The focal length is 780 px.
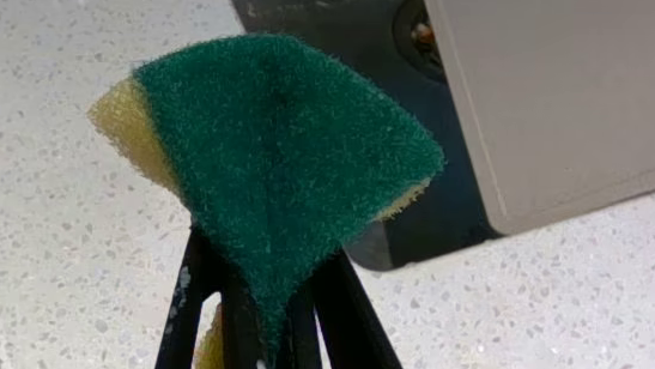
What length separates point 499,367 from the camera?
1.042ft

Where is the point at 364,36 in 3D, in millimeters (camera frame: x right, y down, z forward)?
(28, -129, 718)

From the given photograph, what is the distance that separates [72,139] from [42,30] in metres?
0.075

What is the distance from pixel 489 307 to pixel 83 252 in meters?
0.173

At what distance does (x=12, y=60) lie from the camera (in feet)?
1.256

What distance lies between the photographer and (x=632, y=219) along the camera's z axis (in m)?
0.361

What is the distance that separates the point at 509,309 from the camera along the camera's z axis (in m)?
0.332

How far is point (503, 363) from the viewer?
1.045 ft

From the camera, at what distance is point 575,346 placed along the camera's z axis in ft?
1.069

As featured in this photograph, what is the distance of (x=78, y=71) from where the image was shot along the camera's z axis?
0.383 metres

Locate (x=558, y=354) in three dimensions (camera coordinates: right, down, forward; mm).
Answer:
(90, 68, 323)

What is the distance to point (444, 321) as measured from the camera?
32.6cm
